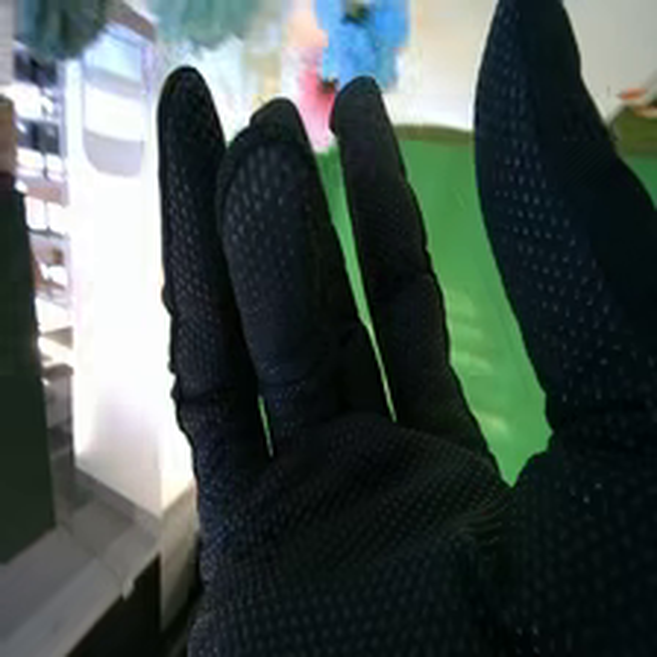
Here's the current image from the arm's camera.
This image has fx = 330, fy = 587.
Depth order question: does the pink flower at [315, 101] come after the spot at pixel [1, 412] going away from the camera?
no
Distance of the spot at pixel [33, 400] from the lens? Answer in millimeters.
604 millimeters
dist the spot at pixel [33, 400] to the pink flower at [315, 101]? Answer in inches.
26.8 inches
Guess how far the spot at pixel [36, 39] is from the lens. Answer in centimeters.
13.4 centimeters
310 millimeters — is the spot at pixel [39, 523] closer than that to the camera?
no
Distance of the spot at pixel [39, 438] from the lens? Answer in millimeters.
617 millimeters
